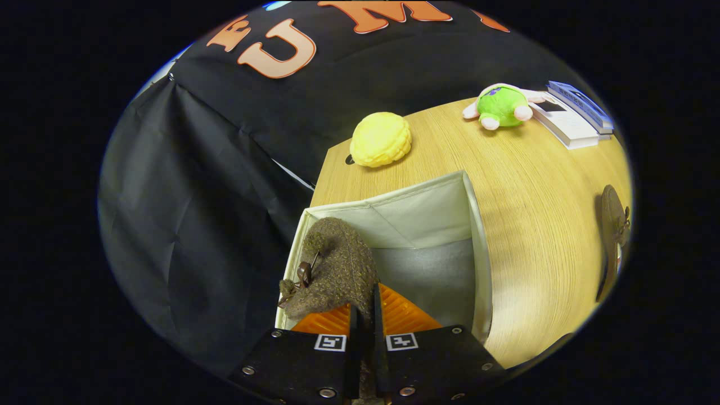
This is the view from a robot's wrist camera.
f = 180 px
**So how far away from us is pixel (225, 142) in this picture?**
Estimated at 59.1 centimeters.

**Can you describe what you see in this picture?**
Your gripper is over a pale fabric bin with a fuzzy brown shoe at its jaws, on a wooden table that also has a round yellow object, a green and white plush toy and another brown shoe, with a black cloth and orange letters behind.

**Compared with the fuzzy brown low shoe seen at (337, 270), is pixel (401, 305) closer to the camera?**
yep

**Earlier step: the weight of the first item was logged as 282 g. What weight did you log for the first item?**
The first item's weight was logged as 282 g.

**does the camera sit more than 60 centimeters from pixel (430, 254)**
nope

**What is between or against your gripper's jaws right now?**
A fuzzy brown shoe

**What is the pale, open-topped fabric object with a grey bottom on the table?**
A storage bin

